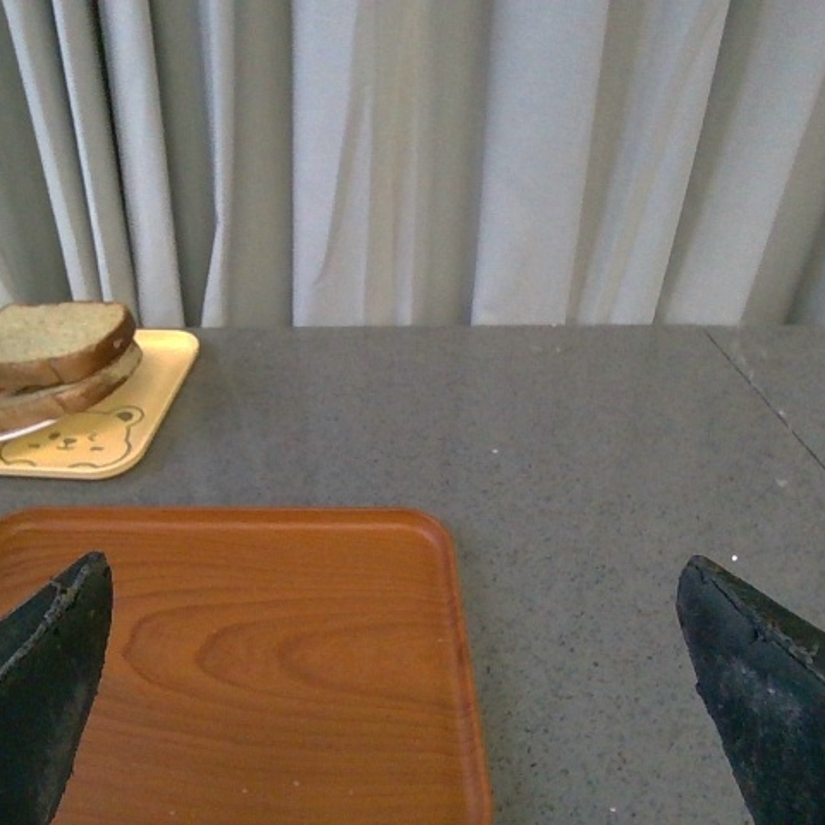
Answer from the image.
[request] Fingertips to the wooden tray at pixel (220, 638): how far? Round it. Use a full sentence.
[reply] The Euclidean distance from the gripper fingertips to the wooden tray at pixel (220, 638) is 12 inches.
